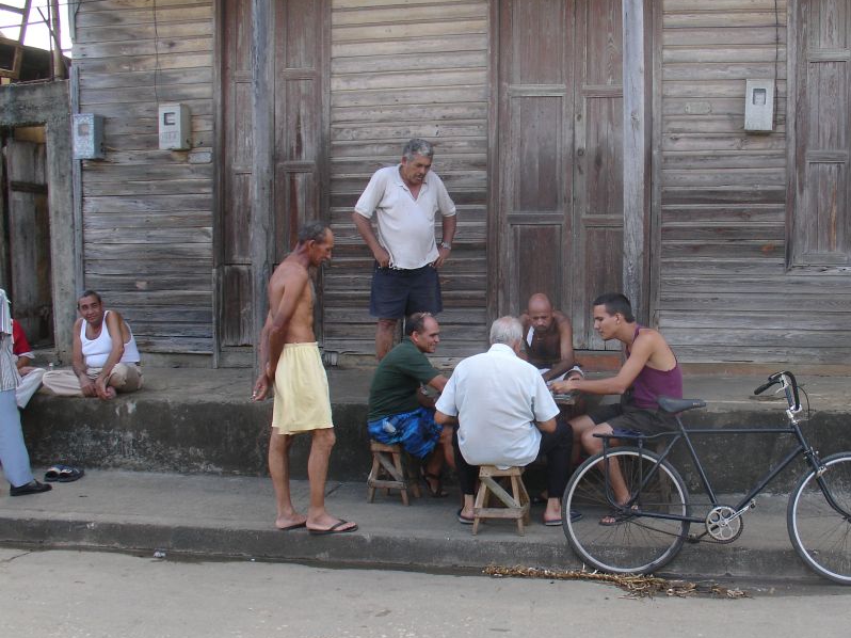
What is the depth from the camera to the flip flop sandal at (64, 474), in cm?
722.3
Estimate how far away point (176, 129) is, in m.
8.766
